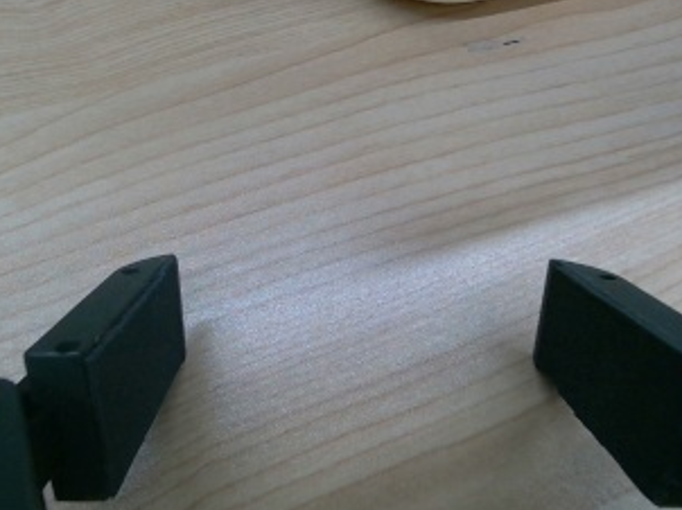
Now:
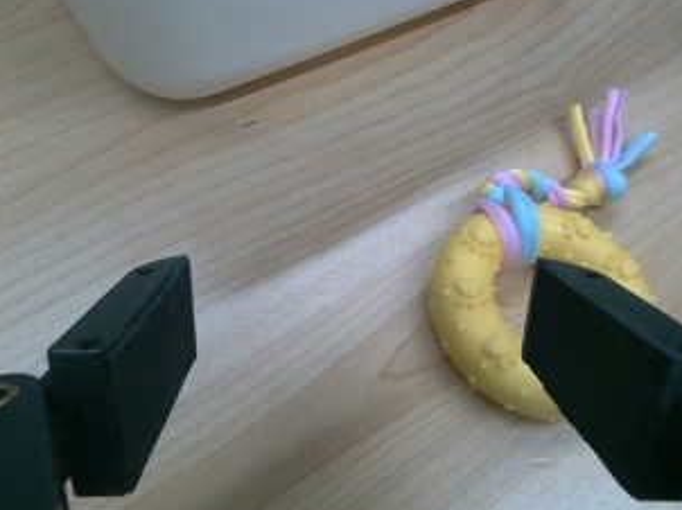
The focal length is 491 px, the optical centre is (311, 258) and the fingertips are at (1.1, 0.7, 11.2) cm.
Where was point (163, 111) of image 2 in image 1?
[408, 17]
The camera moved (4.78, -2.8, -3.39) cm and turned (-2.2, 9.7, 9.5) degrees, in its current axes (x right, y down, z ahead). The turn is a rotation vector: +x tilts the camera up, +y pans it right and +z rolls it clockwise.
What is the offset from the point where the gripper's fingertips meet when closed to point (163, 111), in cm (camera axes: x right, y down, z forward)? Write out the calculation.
Match in image 1: (408, 17)
Lens distortion: small
Corrected for the turn = (408, 17) rotated by (2.2, -9.7, -9.5) degrees = (282, -10)
Disparity in y = -10 - 111 = -121 px
Pixels from centre = -10 - 258 = -268 px
Depth = (focal length · move down - pixels from centre · move ahead) / disparity = (491 · (-2.8) - (-268) · (-3.39)) / (-121) = (-1374.8 - 908.52) / (-121) = -2283.32 / (-121) = 18.9 cm
Right of the camera = (x - centre x) · depth / focal length = (163 - 311) · 18.9 / 491 = -5.7 cm
Down from the camera = (y - centre y) · depth / focal length = (111 - 258) · 18.9 / 491 = -5.7 cm
From the fingertips = (right, down, depth) - fingertips = (-5.7, -5.7, 18.9) - (1.1, 0.7, 11.2) = (-6.8, -6.4, 7.7) cm
If I closed now, would that point be between the fingertips? no
